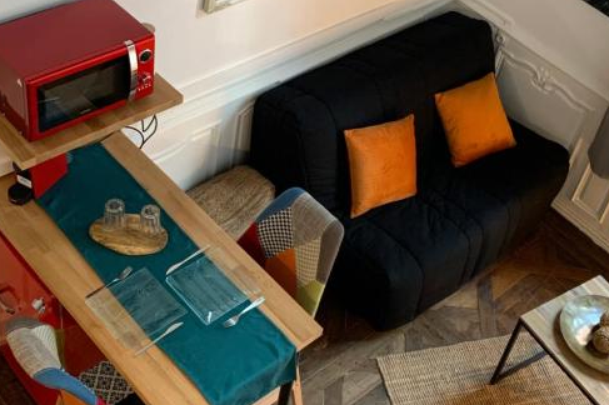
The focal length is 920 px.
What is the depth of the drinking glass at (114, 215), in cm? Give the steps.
Edge pixels: (113, 198), (113, 229)
Real size ≈ 9.7 cm
Apparent size = 229 − 198 = 31 px
Distance = focal length × real size ÷ apparent size = 920 × 9.7 ÷ 31 = 287.9 cm
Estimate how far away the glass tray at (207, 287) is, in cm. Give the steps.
Edge pixels: (181, 260), (237, 321)
Real size ≈ 25.8 cm
Apparent size = √((237 − 181)² + (321 − 260)²) = 83 px
Distance = focal length × real size ÷ apparent size = 920 × 25.8 ÷ 83 = 286.0 cm
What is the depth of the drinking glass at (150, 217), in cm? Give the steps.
Edge pixels: (151, 204), (151, 234)
Real size ≈ 9.6 cm
Apparent size = 234 − 204 = 30 px
Distance = focal length × real size ÷ apparent size = 920 × 9.6 ÷ 30 = 294.4 cm
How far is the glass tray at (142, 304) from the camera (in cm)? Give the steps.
Edge pixels: (113, 279), (166, 338)
Real size ≈ 23.7 cm
Apparent size = √((166 − 113)² + (338 − 279)²) = 79 px
Distance = focal length × real size ÷ apparent size = 920 × 23.7 ÷ 79 = 276.0 cm
